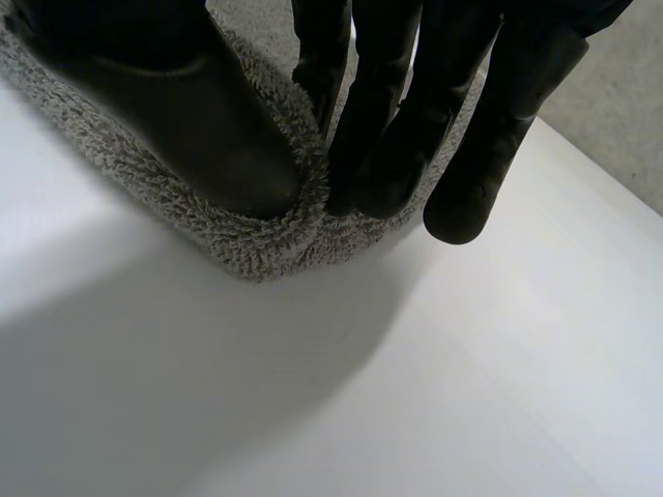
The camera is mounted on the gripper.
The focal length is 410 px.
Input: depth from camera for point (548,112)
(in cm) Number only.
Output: 58.3
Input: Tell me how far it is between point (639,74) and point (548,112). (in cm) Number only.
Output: 10.8
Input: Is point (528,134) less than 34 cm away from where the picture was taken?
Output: Nope
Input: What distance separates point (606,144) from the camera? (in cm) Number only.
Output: 55.7
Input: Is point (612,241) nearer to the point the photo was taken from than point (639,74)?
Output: Yep
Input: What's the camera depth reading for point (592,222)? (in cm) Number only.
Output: 41.1
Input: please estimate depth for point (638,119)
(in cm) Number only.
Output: 52.9
